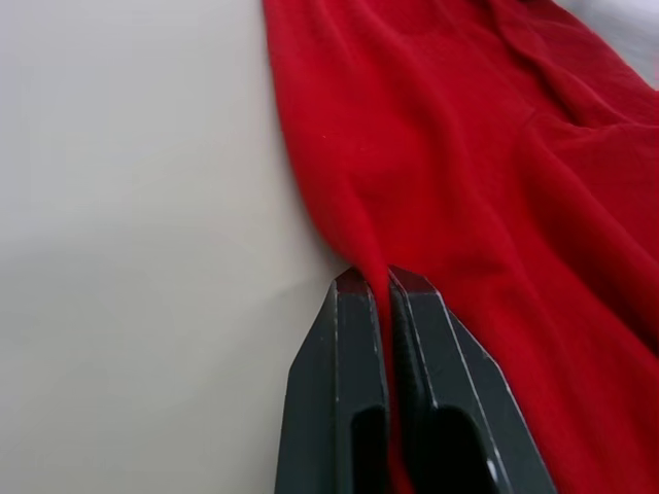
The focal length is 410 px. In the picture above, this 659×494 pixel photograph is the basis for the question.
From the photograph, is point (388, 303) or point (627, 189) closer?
point (388, 303)

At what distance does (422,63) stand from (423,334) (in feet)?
0.451

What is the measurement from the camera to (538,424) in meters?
0.079

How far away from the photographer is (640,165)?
0.459 ft

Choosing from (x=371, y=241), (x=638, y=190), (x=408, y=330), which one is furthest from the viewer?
(x=638, y=190)

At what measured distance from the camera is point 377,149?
0.406 ft

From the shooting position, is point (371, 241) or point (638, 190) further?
point (638, 190)

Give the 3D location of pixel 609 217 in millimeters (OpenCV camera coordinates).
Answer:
(80, -8, 115)

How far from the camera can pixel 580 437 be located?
80 mm

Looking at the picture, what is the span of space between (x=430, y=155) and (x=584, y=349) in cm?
6.8

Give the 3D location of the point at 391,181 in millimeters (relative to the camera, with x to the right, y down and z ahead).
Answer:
(17, -18, 114)

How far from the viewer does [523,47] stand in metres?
0.188

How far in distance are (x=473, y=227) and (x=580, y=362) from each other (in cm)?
4.0

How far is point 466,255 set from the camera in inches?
4.00

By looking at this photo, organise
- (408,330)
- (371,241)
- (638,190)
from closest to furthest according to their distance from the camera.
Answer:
(408,330) → (371,241) → (638,190)

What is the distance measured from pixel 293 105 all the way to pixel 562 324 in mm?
102

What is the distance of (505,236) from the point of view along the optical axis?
0.108 metres

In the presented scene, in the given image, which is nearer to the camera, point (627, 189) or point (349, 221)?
point (349, 221)

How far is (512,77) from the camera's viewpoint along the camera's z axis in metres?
0.179

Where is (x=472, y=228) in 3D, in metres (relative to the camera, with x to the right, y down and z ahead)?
(0.037, -0.005, 0.106)

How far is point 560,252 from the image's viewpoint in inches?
4.52

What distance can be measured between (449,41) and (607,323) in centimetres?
14.7
